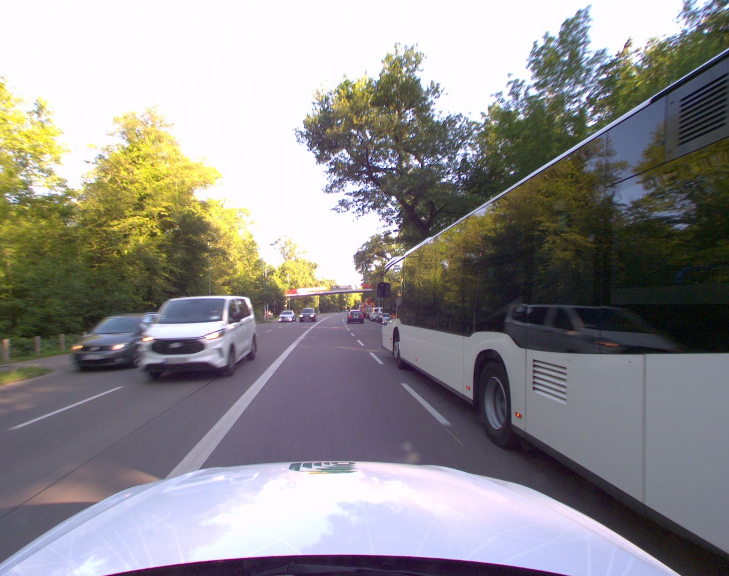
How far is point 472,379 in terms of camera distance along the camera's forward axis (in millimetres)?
5348

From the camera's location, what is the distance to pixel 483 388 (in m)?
5.02

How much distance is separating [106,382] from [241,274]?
51.4 metres

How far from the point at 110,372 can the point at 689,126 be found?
38.7ft

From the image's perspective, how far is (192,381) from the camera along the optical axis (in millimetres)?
8413

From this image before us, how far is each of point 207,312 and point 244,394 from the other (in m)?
5.13

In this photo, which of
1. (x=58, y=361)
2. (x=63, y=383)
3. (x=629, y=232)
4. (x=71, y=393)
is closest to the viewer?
(x=629, y=232)

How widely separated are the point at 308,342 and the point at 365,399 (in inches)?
476

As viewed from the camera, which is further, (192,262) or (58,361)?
(192,262)

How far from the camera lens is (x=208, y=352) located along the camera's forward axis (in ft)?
30.2

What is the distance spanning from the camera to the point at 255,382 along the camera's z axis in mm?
8295

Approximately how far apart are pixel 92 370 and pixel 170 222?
69.5 ft

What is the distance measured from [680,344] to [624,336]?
0.38m

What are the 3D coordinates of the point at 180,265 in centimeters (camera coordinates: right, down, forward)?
(-1426, -172, 2987)

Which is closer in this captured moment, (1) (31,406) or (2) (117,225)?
(1) (31,406)

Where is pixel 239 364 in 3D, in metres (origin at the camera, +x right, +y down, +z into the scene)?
(-3.24, 1.91, 9.94)

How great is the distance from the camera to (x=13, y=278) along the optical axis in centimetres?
1633

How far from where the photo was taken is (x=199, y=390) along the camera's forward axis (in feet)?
24.2

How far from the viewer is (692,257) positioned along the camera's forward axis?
2429mm

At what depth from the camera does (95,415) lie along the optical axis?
5.60 m

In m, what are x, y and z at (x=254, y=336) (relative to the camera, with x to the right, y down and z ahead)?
(-3.53, 1.51, 12.41)

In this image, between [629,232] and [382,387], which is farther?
[382,387]

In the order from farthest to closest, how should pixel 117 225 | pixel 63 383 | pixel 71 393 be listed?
pixel 117 225
pixel 63 383
pixel 71 393
